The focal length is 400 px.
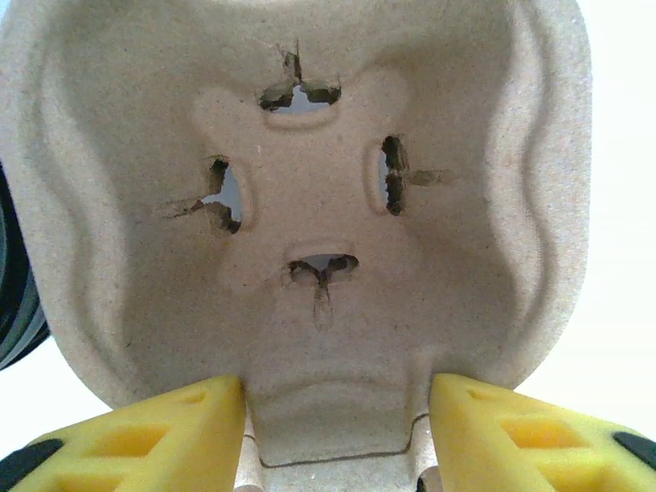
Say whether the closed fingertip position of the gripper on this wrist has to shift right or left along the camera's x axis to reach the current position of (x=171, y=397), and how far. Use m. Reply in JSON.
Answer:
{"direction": "left", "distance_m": 0.033}

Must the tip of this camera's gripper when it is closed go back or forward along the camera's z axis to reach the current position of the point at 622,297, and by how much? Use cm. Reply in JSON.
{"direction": "forward", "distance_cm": 5.9}

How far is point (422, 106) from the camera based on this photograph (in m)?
0.092

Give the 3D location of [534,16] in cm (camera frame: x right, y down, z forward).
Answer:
(3.7, -4.2, 7.2)

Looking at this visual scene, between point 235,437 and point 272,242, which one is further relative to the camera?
point 272,242

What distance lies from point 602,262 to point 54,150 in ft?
0.565

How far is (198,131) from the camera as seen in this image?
0.093 meters

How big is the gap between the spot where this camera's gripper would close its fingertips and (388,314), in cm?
2.3

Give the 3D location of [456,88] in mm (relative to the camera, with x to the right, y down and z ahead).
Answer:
(27, -33, 86)

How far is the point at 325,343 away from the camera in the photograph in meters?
0.091

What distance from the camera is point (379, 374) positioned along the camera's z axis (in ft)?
0.282

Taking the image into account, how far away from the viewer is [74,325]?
8.0cm

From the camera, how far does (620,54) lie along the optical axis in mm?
135

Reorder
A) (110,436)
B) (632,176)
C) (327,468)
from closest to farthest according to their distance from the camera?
(110,436)
(327,468)
(632,176)

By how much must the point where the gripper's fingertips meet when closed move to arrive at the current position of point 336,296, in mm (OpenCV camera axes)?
(1, -22, 11)

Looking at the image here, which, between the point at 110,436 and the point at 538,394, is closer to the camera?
the point at 110,436

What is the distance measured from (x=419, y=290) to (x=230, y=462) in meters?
0.058

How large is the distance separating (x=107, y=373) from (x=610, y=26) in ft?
0.587

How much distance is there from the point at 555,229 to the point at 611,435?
3.8 cm

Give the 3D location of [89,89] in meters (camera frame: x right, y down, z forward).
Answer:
(-0.045, -0.029, 0.075)

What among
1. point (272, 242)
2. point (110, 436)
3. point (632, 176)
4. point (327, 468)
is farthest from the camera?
point (632, 176)

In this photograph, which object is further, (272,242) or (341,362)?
(272,242)

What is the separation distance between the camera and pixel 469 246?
0.091 m

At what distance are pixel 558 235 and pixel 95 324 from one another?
0.096 metres

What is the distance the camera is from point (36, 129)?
0.071 meters

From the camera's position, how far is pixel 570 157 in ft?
0.255
